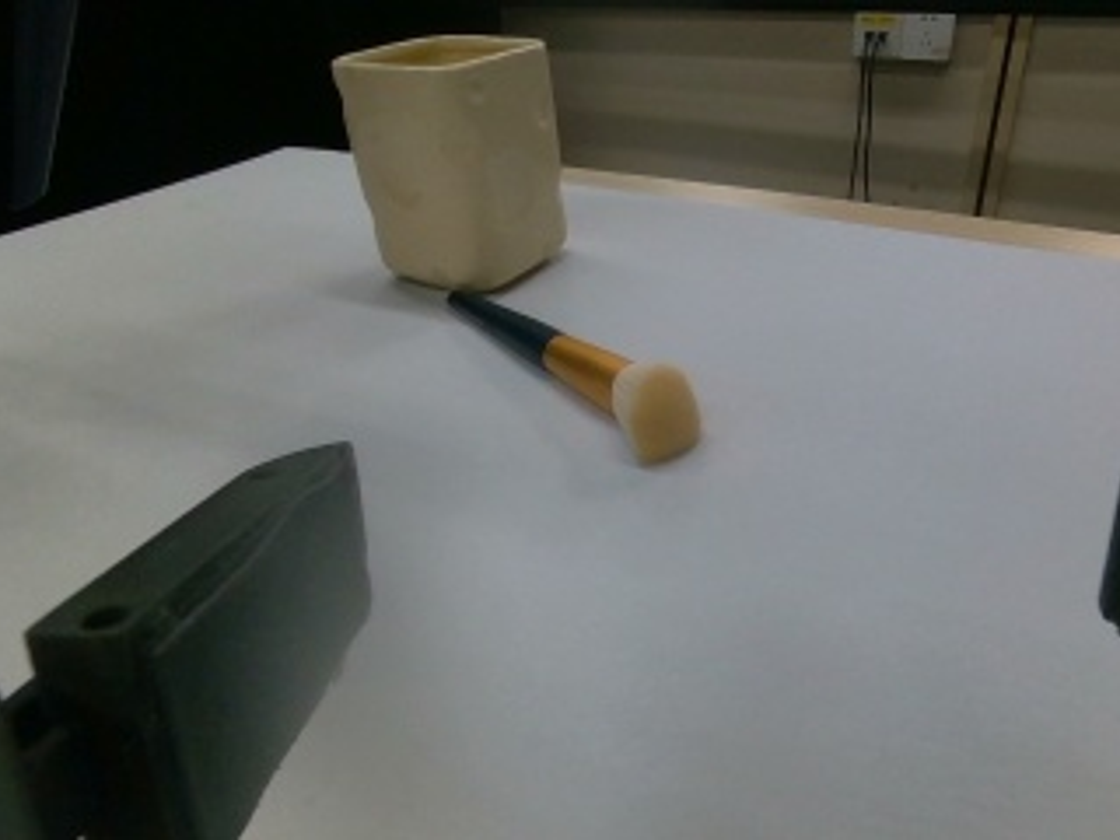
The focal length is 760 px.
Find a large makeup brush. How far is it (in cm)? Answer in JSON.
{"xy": [635, 390], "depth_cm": 26.1}
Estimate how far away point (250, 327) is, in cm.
36.8
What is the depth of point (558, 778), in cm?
17.0
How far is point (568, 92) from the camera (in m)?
1.694
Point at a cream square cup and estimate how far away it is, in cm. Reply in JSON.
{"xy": [446, 96], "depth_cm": 32.6}
